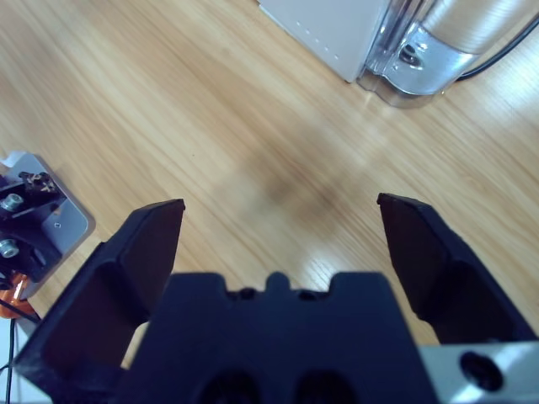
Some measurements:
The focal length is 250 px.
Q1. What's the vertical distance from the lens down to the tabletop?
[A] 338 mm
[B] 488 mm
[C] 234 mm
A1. [C]

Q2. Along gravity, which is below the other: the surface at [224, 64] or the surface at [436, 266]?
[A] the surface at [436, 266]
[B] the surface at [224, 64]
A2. [B]

